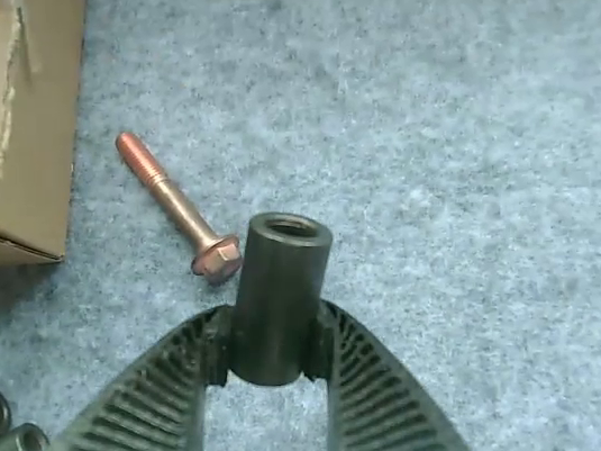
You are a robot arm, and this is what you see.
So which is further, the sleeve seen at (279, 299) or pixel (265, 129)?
Pixel (265, 129), it's more distant.

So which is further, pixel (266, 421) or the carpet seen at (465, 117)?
The carpet seen at (465, 117), it's more distant.

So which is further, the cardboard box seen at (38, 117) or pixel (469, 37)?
Pixel (469, 37), it's more distant.

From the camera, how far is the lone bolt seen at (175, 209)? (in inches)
8 in.

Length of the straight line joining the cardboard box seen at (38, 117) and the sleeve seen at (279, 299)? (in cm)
~13 cm

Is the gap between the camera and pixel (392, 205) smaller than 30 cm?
Yes.

